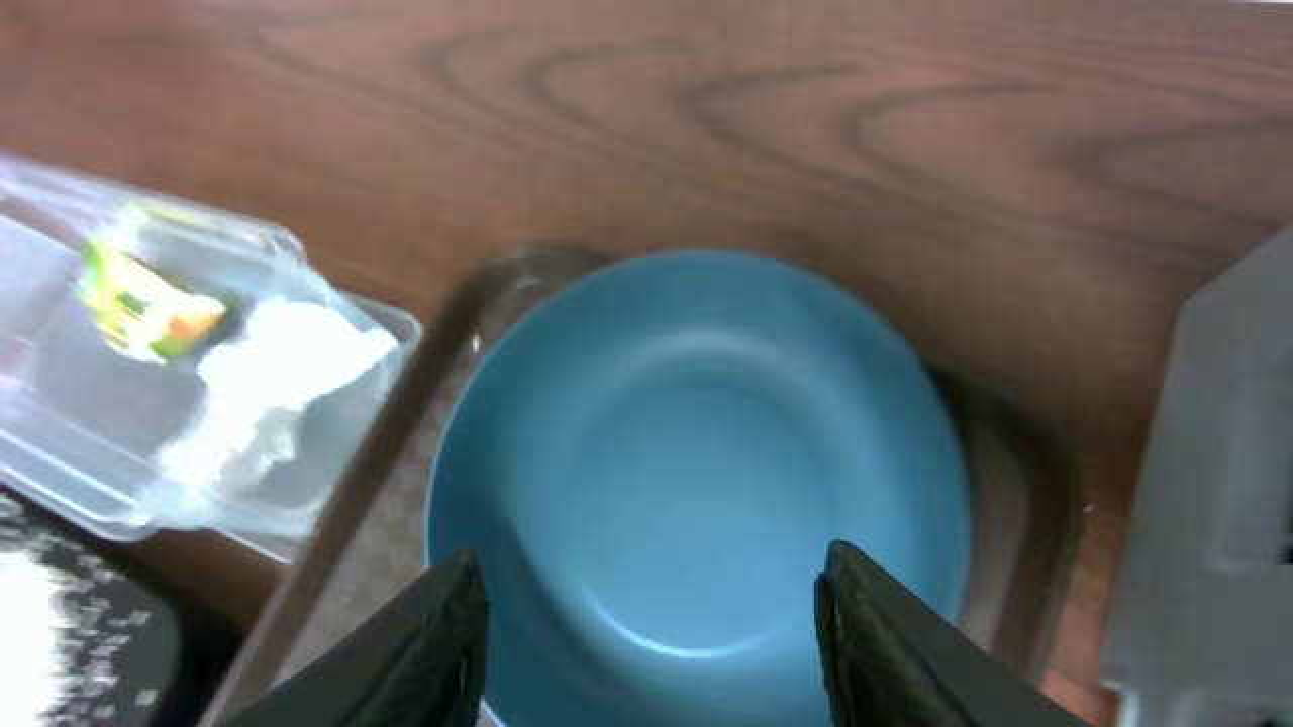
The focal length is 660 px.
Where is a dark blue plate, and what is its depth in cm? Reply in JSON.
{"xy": [702, 427], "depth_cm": 29.5}
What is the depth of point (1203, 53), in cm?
30.7
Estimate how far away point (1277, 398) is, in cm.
18.7
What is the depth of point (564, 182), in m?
0.377
